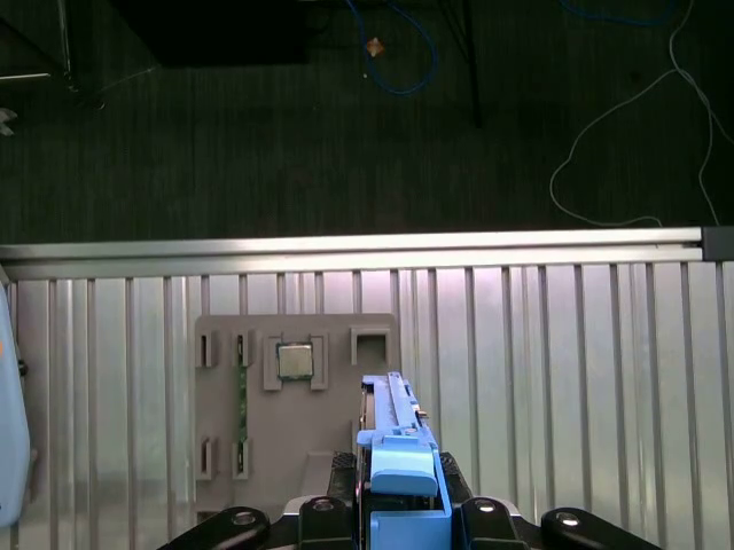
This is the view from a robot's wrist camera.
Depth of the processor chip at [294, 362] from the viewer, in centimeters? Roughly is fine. Roughly 45 centimeters from the viewpoint.
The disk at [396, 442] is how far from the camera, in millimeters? The disk at [396, 442] sits about 134 millimeters away.
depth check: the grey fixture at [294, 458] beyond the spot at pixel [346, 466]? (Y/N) Y
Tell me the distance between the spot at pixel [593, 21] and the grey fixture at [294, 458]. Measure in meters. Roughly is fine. I get 1.52 meters.
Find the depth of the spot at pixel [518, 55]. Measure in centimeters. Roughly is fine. Close to 134 centimeters.
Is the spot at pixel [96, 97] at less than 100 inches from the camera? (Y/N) Y
